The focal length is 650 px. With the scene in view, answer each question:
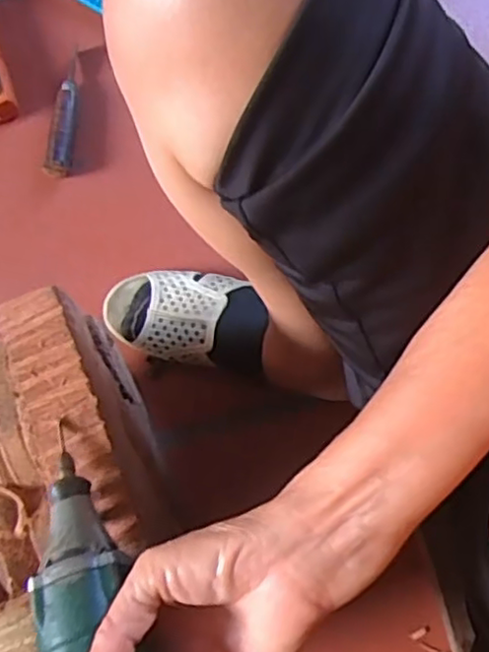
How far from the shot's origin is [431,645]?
59.7cm

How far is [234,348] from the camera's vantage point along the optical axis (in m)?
0.584

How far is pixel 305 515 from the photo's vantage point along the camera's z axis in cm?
32.0

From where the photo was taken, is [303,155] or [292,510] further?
[292,510]

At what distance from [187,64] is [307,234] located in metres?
0.087

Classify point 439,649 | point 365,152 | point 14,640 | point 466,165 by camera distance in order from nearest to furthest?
point 365,152 < point 466,165 < point 14,640 < point 439,649

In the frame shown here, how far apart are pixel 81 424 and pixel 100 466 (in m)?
0.027

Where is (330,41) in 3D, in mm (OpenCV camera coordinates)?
(32, -104, 228)

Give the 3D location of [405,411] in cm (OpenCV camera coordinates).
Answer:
(7.8, 4.0, 31.8)

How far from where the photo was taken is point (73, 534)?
13.76 inches

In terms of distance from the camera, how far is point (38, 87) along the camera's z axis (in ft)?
2.224

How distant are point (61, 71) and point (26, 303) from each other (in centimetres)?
37.8

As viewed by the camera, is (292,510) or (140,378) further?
(140,378)

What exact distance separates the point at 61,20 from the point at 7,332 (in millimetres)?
442

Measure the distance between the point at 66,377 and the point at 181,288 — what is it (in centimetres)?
21.8

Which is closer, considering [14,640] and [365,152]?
[365,152]

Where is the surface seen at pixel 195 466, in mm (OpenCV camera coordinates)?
(-46, 131, 630)

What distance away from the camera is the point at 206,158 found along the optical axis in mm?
268

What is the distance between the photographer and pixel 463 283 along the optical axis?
1.052 ft

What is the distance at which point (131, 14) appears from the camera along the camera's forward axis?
0.772 feet

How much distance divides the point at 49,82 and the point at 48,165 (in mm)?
112

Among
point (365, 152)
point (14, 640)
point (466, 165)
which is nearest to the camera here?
point (365, 152)

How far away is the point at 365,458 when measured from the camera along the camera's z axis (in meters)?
0.320
